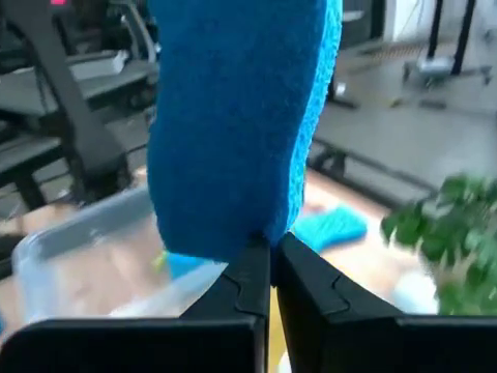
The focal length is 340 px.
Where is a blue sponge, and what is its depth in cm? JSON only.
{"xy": [250, 50], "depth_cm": 9.3}
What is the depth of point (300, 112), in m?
0.09
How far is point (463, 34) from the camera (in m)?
3.06
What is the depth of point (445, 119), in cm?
266.9
